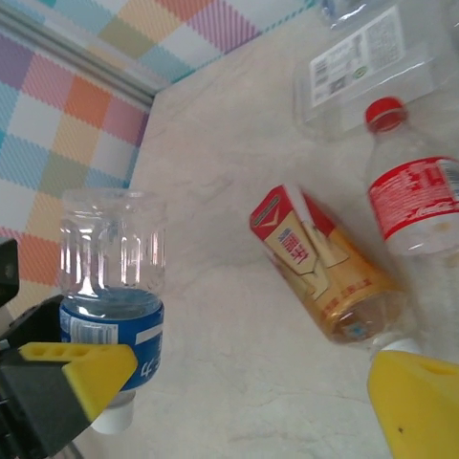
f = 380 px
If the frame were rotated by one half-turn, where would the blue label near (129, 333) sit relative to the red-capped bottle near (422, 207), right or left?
right

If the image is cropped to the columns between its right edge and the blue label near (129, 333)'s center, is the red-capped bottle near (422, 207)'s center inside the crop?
yes

